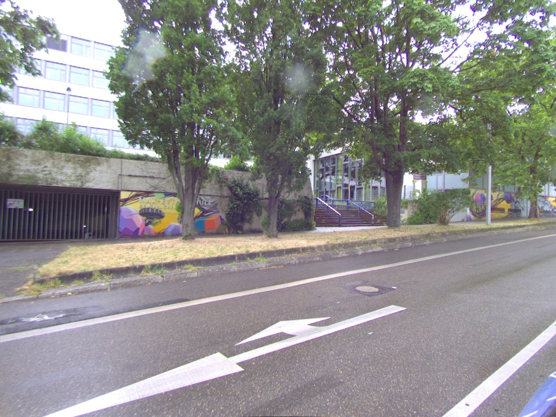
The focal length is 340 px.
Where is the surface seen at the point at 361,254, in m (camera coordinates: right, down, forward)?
(2.67, 1.39, 10.94)

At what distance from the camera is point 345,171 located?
54851 millimetres

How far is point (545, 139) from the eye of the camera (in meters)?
25.6

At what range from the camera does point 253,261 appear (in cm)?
874

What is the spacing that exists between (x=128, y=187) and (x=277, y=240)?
9.32 m

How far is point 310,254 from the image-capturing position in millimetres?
9882

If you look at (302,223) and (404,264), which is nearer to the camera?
(404,264)

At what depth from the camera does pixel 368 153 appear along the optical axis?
22624mm

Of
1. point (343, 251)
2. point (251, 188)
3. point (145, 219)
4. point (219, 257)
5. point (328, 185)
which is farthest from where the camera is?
point (328, 185)

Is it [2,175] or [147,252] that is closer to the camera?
[147,252]

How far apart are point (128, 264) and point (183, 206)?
19.0 ft

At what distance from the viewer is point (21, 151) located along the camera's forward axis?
1541cm

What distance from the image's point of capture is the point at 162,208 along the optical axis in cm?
1827

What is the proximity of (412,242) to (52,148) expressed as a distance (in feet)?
54.3

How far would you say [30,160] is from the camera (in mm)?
15532

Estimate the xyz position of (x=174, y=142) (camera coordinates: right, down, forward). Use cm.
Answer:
(-377, -231, 1269)

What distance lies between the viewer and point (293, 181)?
13113mm

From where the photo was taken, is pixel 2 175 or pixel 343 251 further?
pixel 2 175

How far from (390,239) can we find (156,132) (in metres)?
9.52

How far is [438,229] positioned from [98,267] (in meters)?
14.5

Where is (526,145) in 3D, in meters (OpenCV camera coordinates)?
(17.00, -4.17, 23.21)

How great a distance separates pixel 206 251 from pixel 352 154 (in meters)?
18.6

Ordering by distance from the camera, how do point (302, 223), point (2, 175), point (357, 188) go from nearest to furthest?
1. point (2, 175)
2. point (302, 223)
3. point (357, 188)
